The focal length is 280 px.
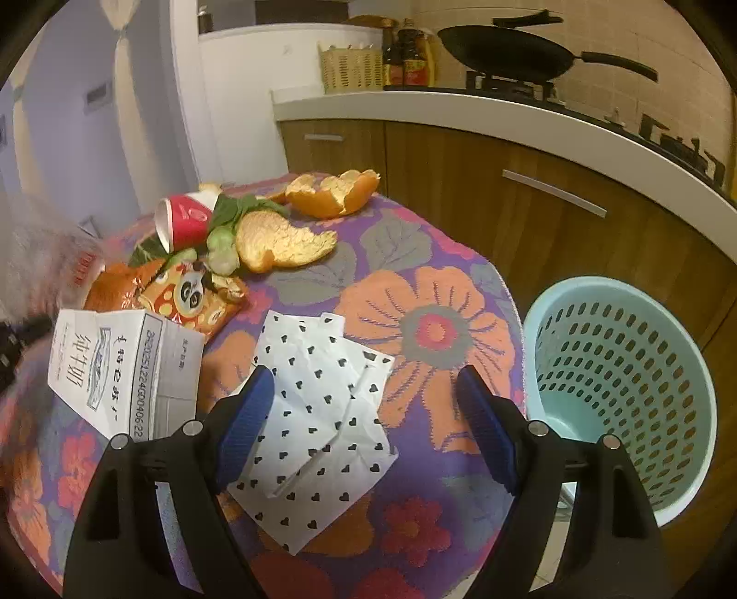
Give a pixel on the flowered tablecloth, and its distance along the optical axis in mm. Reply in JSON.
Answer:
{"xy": [433, 332], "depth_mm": 141}

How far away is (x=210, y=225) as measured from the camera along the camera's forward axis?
0.194 m

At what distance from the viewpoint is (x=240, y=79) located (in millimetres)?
497

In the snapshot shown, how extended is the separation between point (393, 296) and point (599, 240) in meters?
0.289

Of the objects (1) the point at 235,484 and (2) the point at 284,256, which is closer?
(1) the point at 235,484

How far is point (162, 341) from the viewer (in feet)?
0.280

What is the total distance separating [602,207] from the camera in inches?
9.01

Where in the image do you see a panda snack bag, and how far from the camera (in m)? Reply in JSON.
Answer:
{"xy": [189, 295], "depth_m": 0.162}

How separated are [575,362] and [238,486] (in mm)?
403

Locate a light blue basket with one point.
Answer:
(622, 383)

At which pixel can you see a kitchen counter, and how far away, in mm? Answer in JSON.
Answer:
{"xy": [461, 111], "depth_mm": 293}

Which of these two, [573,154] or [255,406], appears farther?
[573,154]

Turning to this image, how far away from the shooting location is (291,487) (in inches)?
3.36

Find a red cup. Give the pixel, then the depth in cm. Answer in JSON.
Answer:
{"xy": [184, 221], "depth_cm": 19.9}

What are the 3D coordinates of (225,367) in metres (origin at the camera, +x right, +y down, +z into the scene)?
(-0.076, 0.036, 0.136)

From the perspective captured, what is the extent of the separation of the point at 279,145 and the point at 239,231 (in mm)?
657

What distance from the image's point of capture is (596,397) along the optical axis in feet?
0.986

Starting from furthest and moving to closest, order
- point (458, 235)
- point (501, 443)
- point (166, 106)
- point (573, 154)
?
point (166, 106) → point (458, 235) → point (573, 154) → point (501, 443)

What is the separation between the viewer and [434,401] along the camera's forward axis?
4.49 inches

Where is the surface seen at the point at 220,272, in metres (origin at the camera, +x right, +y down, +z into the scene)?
(-0.089, -0.017, 0.157)

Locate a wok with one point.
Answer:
(502, 46)

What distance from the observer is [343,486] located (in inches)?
3.41

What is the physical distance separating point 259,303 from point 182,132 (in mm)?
686
